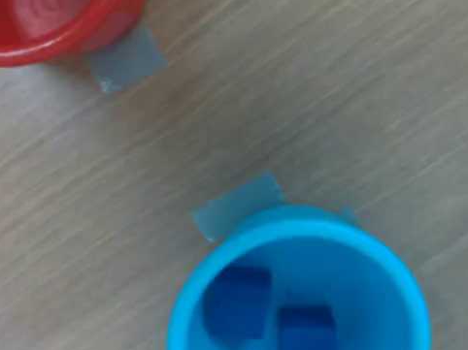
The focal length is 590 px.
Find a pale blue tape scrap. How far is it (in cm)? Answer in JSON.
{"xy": [134, 57], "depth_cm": 26.9}
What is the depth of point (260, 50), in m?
0.27
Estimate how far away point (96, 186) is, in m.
0.28
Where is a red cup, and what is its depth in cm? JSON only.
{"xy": [48, 20], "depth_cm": 25.7}
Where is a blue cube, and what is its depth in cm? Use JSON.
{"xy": [306, 329], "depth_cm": 27.0}
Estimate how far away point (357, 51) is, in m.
0.28
